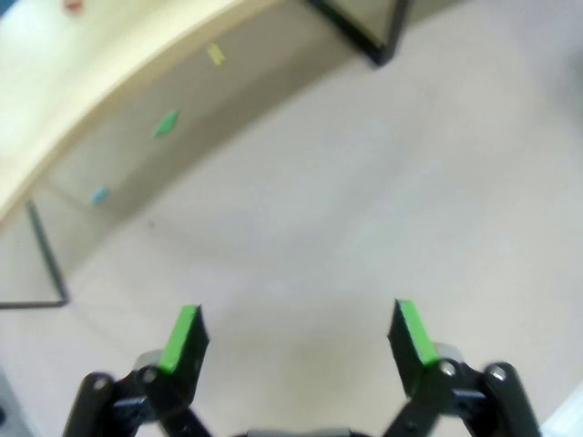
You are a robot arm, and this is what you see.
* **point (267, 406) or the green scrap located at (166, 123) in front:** point (267, 406)
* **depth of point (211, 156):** 29.7 cm
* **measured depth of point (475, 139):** 27.9 cm
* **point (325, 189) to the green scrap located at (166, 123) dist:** 17.3 cm
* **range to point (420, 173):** 28.0 cm
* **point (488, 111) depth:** 28.1 cm
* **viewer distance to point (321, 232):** 28.1 cm
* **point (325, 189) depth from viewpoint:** 28.5 cm
